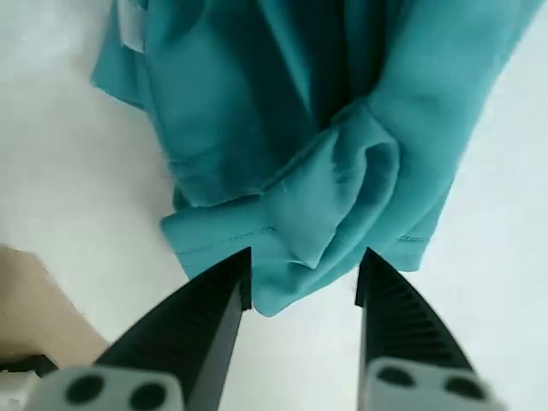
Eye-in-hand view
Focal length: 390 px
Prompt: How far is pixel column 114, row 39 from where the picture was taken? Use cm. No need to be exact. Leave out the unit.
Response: 15

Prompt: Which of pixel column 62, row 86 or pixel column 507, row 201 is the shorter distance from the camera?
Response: pixel column 62, row 86

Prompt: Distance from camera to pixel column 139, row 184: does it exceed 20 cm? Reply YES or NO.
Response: NO

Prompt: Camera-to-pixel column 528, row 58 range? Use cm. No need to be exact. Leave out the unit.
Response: 15

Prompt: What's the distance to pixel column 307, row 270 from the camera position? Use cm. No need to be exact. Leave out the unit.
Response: 17

